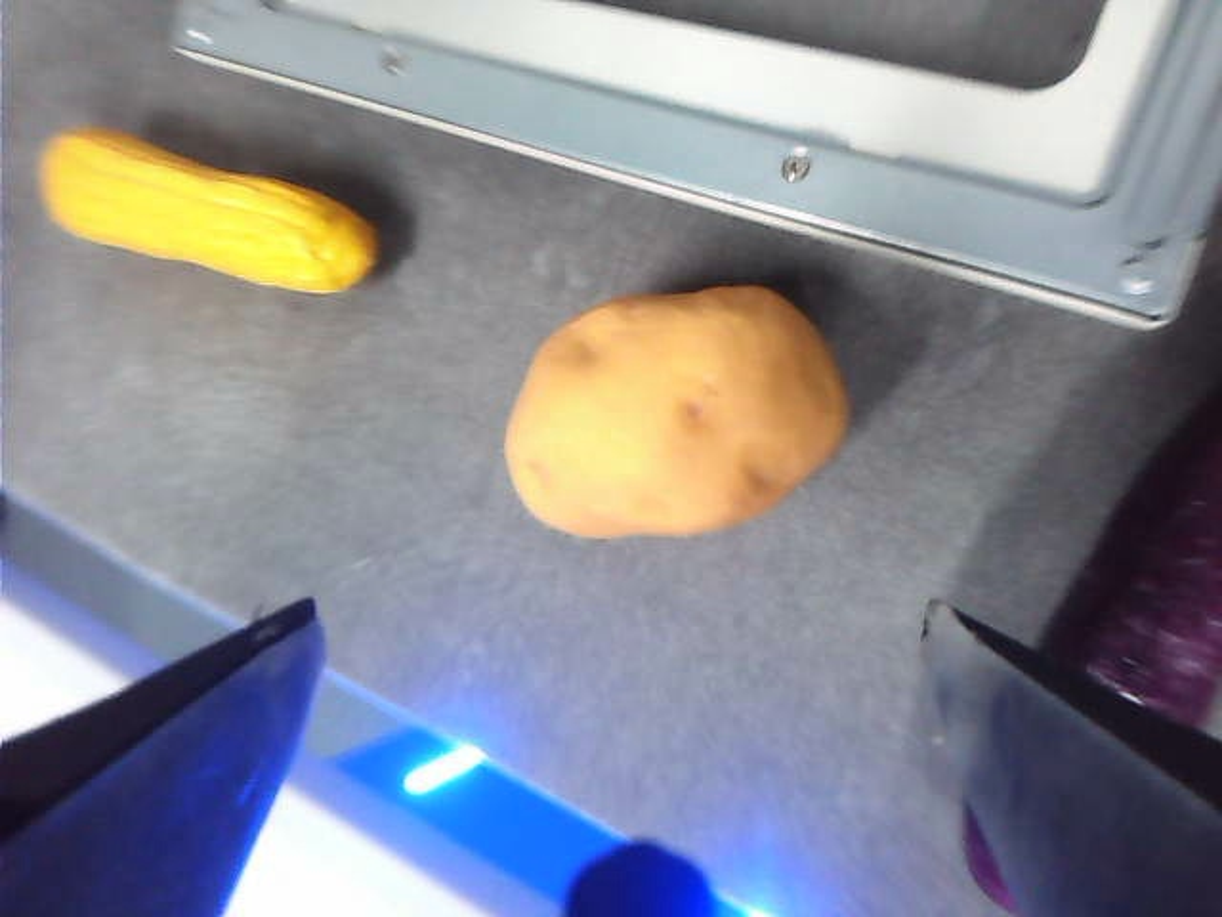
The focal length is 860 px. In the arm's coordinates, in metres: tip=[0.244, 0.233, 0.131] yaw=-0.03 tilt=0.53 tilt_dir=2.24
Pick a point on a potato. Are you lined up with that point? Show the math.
Potato: pixel (680, 413)
Spot straight below the gripper: (774, 557)
Error right in the image ≈ -0.011 m
Error up in the image ≈ 0.038 m
Image right, in the arm's axes = (cos(yaw), sin(yaw)) = (cos(-0.03), sin(-0.03)) = (1.000, -0.030)
Image up, in the arm's axes = (-sin(yaw), cos(yaw)) = (0.030, 1.000)
Move = error right × image right + error up × image up = -0.011 × (1.000, -0.030) + 0.038 × (0.030, 1.000) = (-0.010, 0.038) m
Target = tip + move = (0.244, 0.233) + (-0.010, 0.038) = (0.234, 0.271) m
Length of the move = √((-0.010)² + 0.038²) = 0.039 m
Lined up (within 0.02 m)? 0.039 ≥ 0.02, so no
